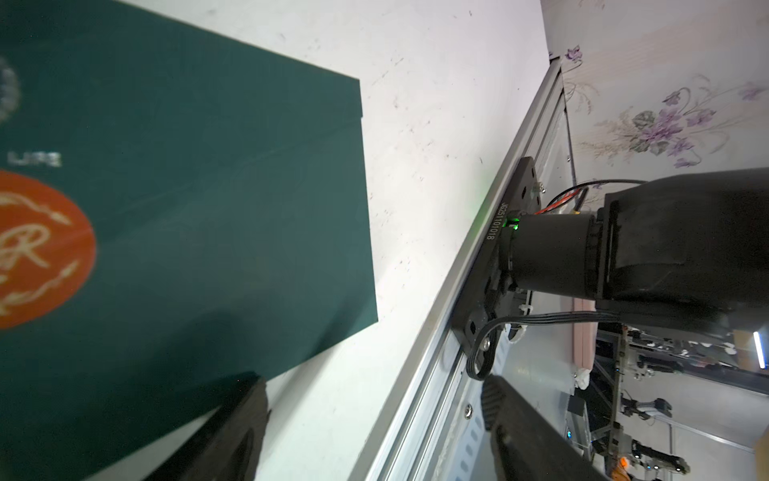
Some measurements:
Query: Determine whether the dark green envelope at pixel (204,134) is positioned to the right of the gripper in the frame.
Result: no
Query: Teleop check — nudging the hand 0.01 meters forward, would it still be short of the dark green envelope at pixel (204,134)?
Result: yes
